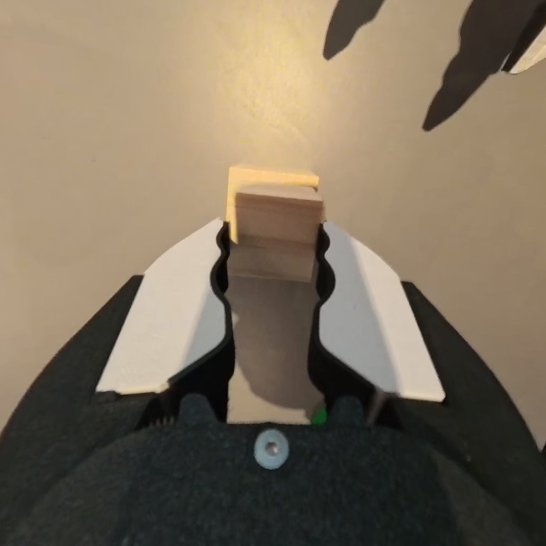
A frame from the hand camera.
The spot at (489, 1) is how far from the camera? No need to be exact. roughly 16 centimeters
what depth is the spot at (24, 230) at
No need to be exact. roughly 23 centimeters
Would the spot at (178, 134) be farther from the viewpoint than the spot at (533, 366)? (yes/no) no
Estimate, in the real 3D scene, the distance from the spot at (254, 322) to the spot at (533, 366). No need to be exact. roughly 25 centimeters
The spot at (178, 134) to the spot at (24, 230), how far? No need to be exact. roughly 15 centimeters
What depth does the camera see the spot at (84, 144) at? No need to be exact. roughly 20 centimeters
